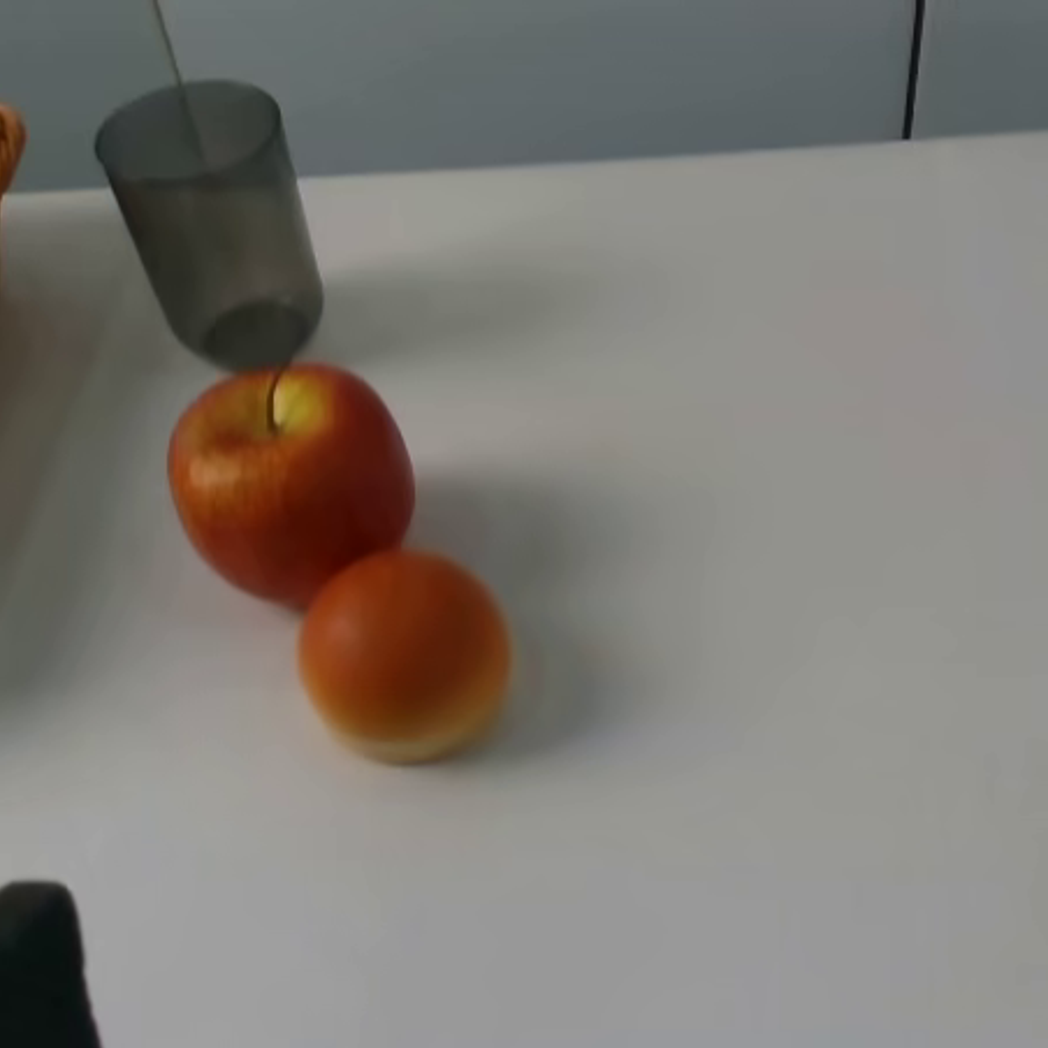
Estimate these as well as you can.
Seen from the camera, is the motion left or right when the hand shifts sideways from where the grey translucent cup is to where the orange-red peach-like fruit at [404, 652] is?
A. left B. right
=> B.
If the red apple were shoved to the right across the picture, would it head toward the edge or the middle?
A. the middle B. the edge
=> A.
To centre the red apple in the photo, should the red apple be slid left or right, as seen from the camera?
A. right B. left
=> A.
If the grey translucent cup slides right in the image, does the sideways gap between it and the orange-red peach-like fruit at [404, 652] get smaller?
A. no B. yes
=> B.
